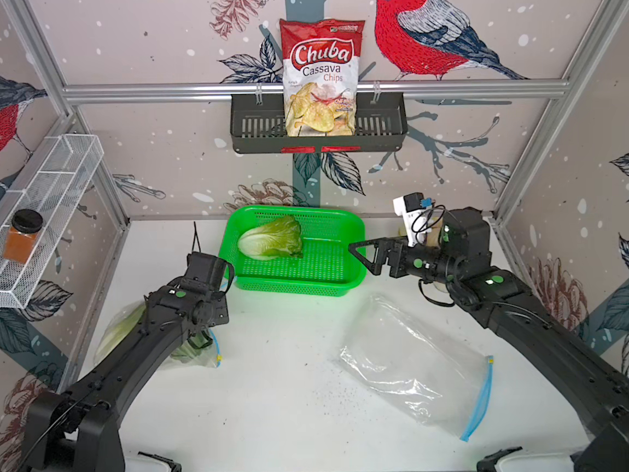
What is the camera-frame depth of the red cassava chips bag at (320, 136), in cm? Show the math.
Edges: (285, 136), (355, 137)
Real size ≈ 16.0 cm
Size in the image = √((355 - 285)² + (137 - 136)²) = 70 px
Focal length ≈ 400 px
Distance from the camera = focal length · real size / size in the image = 400 · 16.0 / 70 = 91.4 cm
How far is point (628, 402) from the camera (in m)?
0.426
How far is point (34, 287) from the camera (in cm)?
69.4
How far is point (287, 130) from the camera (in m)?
0.905
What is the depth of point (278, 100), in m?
0.922
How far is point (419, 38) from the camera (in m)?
0.901
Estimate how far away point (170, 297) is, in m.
0.610
